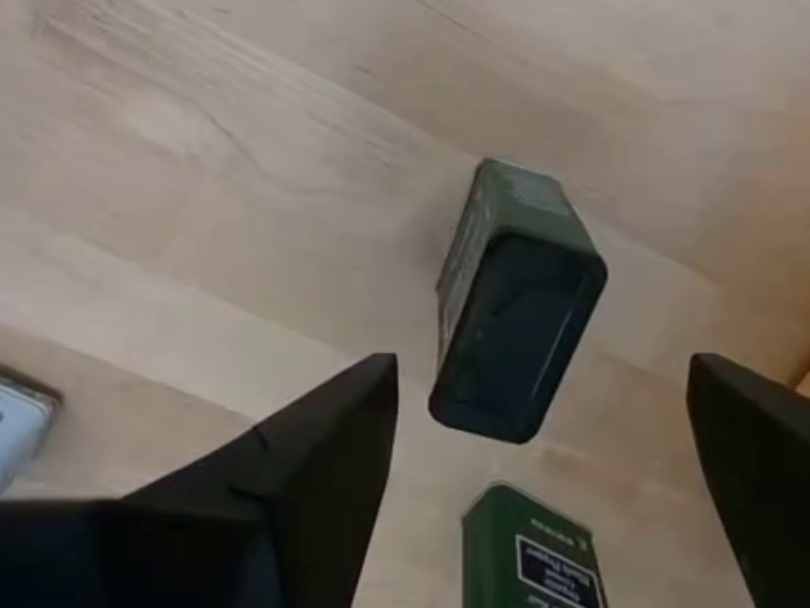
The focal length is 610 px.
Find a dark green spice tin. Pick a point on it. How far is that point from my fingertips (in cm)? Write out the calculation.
Where the fingertips would meet: pixel (544, 375), depth ≈ 10.9 cm
Dark green spice tin: pixel (531, 569), depth ≈ 24.1 cm
Ahead = object depth − fingertip depth = 24.1 − 10.9 = 13.2 cm
Right of the fingertips ≈ 0.8 cm
Down from the fingertips ≈ 9.9 cm
Distance = √(ahead² + right² + down²) = √(13.2² + 0.8² + 9.9²) = 16.5 cm
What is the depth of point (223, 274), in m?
0.226
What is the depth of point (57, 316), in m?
0.231
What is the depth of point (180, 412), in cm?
24.9
